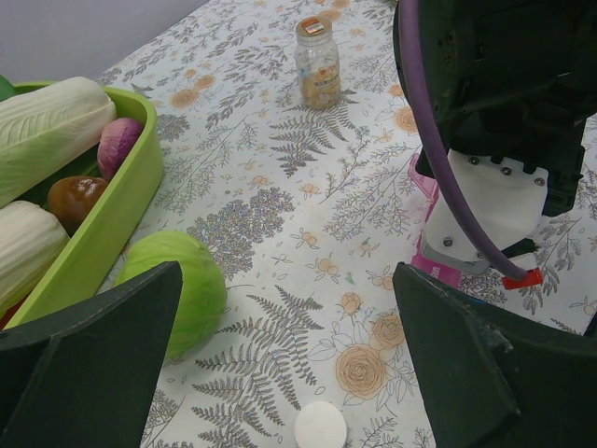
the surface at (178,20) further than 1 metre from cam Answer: No.
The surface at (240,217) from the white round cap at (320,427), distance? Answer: I'd say 0.214 metres.
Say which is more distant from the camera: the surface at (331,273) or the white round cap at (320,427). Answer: That would be the surface at (331,273).
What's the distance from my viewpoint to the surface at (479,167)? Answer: The camera is 0.222 metres from the surface at (479,167).
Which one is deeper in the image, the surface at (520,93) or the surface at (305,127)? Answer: My answer is the surface at (305,127).
